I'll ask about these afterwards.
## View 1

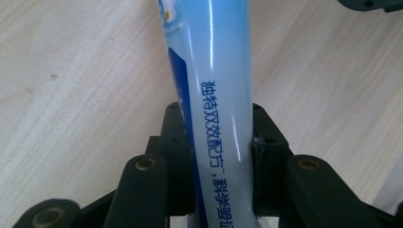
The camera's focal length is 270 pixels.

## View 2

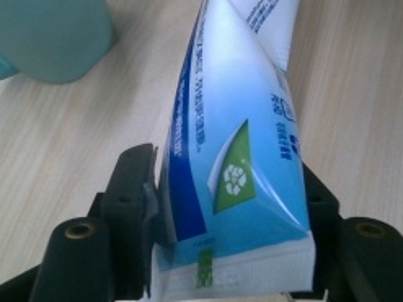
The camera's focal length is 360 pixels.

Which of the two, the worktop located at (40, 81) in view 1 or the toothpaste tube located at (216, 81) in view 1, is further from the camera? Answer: The worktop
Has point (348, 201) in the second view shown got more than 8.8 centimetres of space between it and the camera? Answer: Yes
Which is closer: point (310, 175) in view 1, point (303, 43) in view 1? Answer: Point (310, 175) in view 1
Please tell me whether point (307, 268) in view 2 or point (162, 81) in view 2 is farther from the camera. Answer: Point (162, 81) in view 2
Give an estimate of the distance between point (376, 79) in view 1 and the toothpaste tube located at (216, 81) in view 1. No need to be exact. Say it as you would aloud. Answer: Nineteen centimetres
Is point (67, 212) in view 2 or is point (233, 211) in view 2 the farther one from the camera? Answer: Point (67, 212) in view 2
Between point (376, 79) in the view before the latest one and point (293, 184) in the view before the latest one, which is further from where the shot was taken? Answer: Point (376, 79) in the view before the latest one
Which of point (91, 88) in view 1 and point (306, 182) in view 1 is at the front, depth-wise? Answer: Point (306, 182) in view 1
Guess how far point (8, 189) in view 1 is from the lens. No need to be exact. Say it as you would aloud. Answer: Fourteen centimetres
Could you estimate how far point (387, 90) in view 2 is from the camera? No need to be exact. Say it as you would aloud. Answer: Twenty-two centimetres
